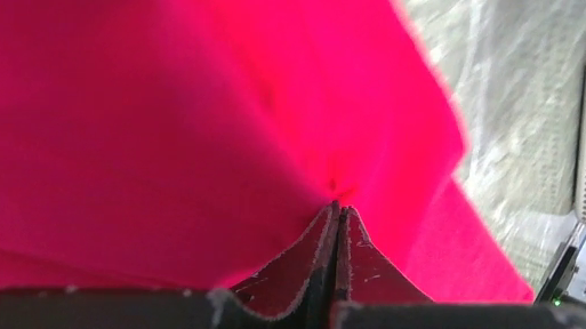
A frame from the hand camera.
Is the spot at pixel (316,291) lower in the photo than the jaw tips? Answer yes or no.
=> Yes
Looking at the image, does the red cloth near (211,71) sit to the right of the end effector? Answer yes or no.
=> No
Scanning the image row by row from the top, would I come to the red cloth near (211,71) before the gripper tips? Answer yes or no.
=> Yes
